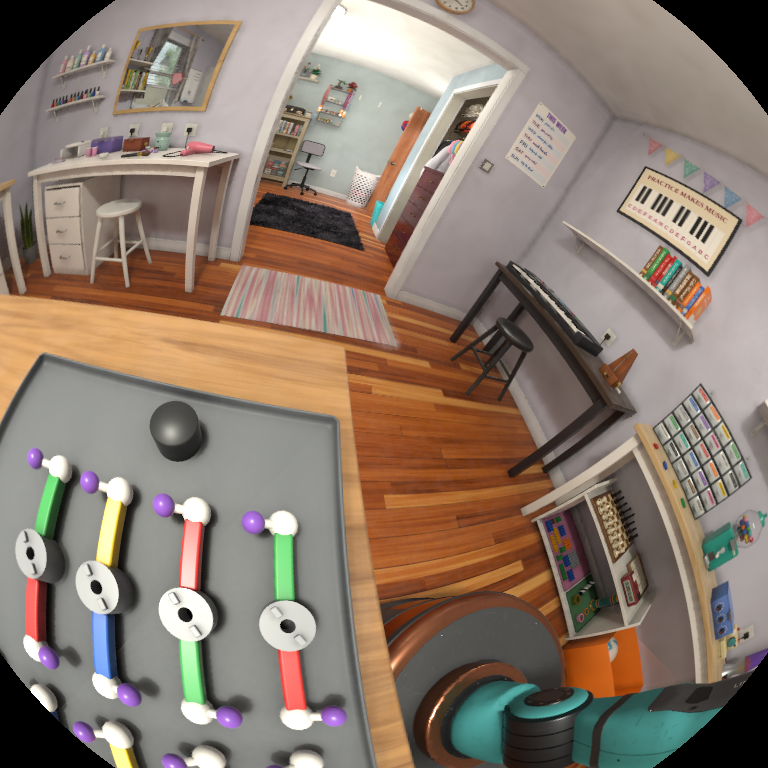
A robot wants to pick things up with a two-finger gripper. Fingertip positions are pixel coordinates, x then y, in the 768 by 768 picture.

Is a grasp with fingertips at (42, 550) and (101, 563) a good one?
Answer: No

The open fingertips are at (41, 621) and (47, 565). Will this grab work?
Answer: No

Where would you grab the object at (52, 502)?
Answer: [[9, 557], [82, 538]]

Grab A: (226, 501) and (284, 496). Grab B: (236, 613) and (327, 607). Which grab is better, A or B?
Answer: B

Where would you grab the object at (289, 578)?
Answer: [[253, 582], [310, 576]]

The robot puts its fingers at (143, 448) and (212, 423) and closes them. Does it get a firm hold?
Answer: Yes

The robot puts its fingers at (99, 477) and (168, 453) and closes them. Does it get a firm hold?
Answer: No

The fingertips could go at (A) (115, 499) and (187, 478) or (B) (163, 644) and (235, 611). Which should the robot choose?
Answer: B

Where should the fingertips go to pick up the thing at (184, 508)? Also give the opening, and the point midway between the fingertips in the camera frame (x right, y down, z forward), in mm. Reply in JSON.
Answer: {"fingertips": [[150, 609], [233, 614]], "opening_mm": 54, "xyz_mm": [-112, 134, 98]}

